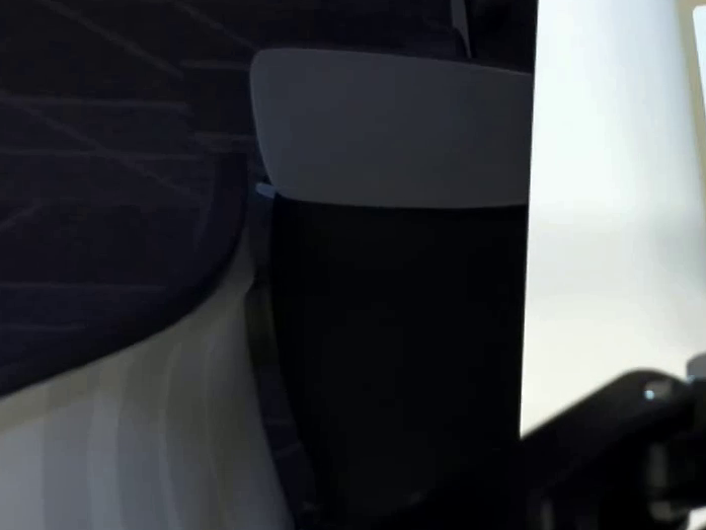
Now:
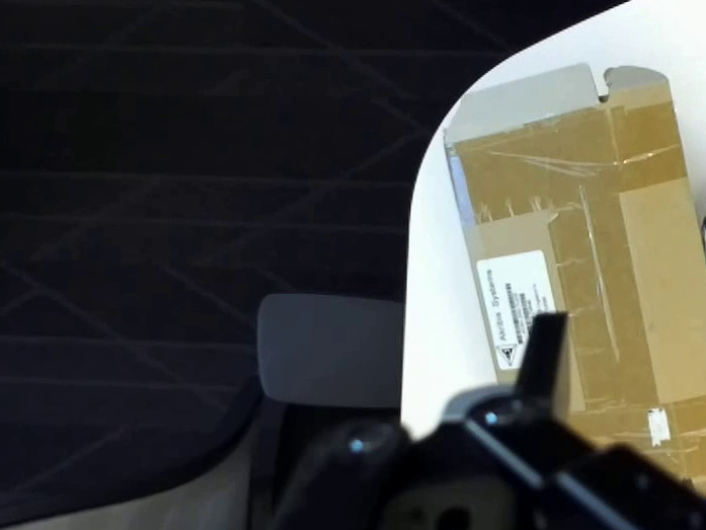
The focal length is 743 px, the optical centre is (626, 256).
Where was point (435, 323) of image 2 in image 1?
[583, 106]
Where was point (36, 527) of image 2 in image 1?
[3, 404]
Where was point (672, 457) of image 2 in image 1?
out of view
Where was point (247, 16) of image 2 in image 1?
out of view
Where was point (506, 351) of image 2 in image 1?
out of view
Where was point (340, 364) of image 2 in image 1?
[382, 151]
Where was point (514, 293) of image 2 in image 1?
out of view
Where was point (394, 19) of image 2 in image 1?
out of view
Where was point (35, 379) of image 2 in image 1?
out of view
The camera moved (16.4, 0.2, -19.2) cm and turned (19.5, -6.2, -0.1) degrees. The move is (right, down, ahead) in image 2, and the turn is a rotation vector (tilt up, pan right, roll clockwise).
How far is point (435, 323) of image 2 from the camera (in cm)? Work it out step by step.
In image 1: (583, 106)
Lens distortion: small
With the camera's turn undone = (583, 106) rotated by (-19.5, 6.2, 0.1) degrees = (664, 362)
Disparity in x = 664 - 435 = 229 px
Pixels from centre = 664 - 626 = 38 px
Depth = (focal length × move right - pixels from centre × move ahead) / disparity = (743 × 16.4 - 38 × (-19.2)) / 229 = (12185.2 - (-729.6)) / 229 = 12914.8 / 229 = 56.4 cm
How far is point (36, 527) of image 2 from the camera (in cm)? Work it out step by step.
In image 1: (3, 404)
Lens distortion: small
With the camera's turn undone = (3, 404) rotated by (-19.5, 6.2, 0.1) degrees = (59, 670)
Disparity in y = 670 - 527 = 143 px
Pixels from centre = 670 - 256 = 414 px
Depth = (focal length × move down - pixels from centre × move ahead) / disparity = (743 × 0.2 - 414 × (-19.2)) / 143 = (148.6 - (-7948.8)) / 143 = 8097.4 / 143 = 56.6 cm
